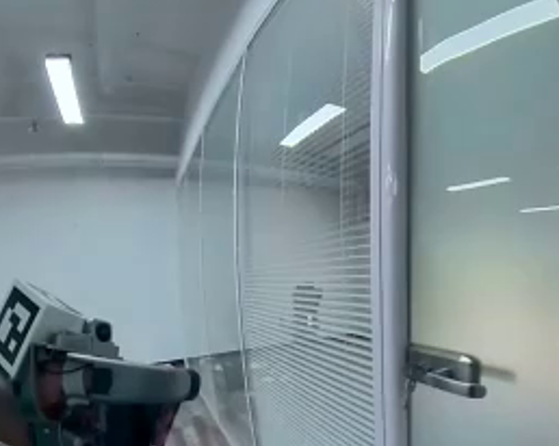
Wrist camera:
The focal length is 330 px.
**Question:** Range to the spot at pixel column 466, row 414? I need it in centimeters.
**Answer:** I'd say 42.6 centimeters.

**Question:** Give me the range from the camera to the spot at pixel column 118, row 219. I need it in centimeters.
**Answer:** The spot at pixel column 118, row 219 sits about 484.7 centimeters away.

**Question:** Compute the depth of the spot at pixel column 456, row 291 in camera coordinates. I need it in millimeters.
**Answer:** Roughly 489 millimeters.

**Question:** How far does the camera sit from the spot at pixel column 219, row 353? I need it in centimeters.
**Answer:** Around 214.4 centimeters.

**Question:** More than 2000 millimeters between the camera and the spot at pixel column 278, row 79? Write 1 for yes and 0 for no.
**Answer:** 0

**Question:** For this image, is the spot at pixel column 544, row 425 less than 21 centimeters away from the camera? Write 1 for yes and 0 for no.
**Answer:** 0

